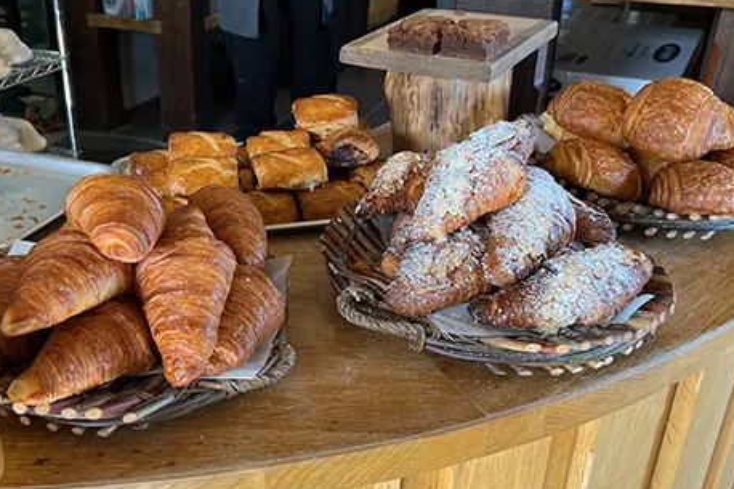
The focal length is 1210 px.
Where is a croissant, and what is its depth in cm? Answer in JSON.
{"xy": [569, 290], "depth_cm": 109.3}
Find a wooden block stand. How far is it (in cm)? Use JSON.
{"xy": [446, 84], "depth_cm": 146.5}
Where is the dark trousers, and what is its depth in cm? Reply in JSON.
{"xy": [287, 8], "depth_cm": 310.6}
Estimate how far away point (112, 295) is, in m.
1.048
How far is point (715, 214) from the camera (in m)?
1.308
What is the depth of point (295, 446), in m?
1.032
